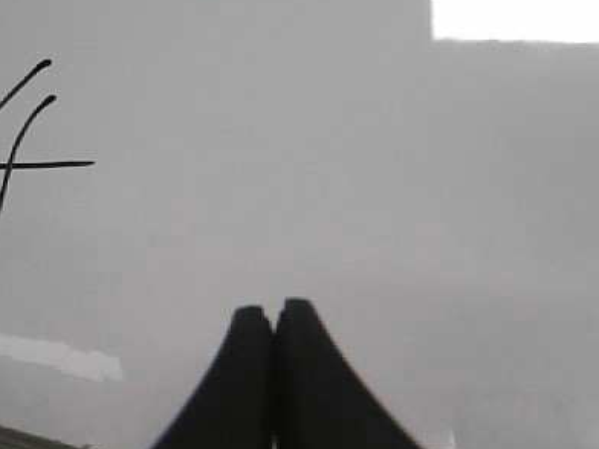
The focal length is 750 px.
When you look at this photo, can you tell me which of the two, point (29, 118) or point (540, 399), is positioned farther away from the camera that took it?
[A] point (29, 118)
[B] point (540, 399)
A
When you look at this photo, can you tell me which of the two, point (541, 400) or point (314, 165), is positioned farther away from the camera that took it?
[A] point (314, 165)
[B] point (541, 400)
A
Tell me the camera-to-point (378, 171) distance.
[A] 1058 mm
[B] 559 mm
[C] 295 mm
C
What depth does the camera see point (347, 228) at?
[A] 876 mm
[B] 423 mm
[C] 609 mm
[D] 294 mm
D
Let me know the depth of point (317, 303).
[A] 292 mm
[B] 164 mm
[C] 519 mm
A
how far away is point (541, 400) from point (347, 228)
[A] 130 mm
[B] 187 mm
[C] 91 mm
C
